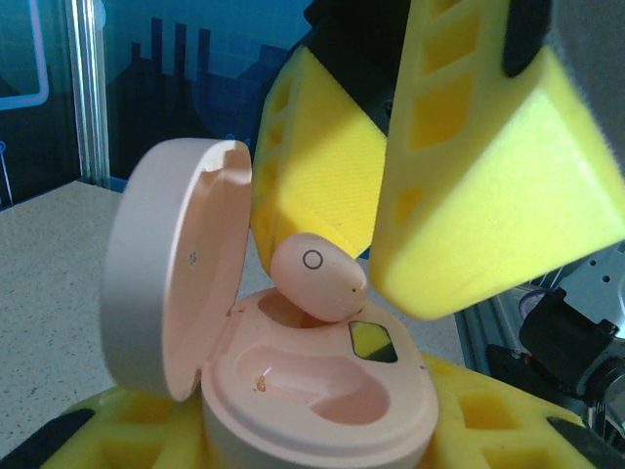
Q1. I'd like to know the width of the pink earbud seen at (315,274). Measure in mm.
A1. 15 mm

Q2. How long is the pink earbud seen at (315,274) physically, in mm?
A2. 23 mm

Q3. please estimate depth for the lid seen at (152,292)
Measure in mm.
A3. 47 mm

